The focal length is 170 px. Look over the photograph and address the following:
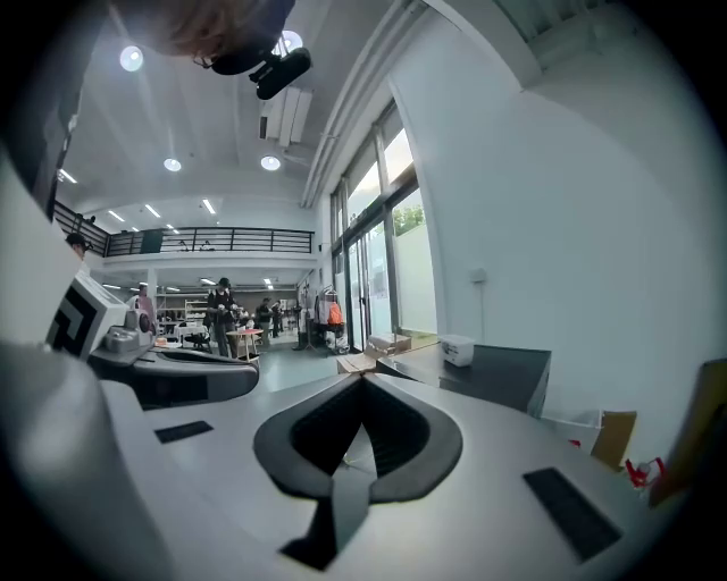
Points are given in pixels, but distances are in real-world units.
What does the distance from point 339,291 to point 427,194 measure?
3.26m

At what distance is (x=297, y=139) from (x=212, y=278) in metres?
4.76

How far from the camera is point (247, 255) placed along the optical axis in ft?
14.18

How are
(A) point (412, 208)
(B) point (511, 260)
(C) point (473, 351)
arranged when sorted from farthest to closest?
(A) point (412, 208) → (B) point (511, 260) → (C) point (473, 351)

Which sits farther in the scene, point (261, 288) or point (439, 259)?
point (261, 288)

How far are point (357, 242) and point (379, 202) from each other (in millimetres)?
1134

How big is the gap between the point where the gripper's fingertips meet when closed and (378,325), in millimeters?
2803

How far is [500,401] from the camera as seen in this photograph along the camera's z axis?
30.0 centimetres

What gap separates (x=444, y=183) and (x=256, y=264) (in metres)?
4.95

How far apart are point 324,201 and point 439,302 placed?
4.77 m

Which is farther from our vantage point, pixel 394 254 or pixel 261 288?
pixel 261 288

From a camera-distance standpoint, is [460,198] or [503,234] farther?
[460,198]

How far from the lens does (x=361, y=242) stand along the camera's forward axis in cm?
334.1

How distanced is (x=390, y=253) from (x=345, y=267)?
1.63m

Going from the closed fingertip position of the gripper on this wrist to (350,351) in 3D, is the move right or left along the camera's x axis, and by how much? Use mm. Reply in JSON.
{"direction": "left", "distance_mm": 230}

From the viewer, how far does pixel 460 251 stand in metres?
1.15

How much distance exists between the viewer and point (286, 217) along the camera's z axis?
16.123 ft

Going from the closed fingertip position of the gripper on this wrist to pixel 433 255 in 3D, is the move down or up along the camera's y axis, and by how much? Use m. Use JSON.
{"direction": "up", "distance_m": 0.348}

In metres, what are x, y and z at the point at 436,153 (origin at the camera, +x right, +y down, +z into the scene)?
(0.686, -1.244, 1.228)

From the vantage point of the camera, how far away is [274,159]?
376.8 centimetres

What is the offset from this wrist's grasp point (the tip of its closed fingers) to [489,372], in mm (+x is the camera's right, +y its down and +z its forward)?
(435, 222, 355)

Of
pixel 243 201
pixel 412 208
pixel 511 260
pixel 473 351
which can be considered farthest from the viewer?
pixel 243 201

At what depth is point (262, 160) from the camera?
3692 mm

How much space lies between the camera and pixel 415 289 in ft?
6.79

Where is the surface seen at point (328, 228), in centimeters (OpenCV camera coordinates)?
(-93.2, -180.4, 474.3)

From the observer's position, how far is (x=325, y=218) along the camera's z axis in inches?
186.43

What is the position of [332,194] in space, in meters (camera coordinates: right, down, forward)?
(-0.890, -2.985, 4.848)
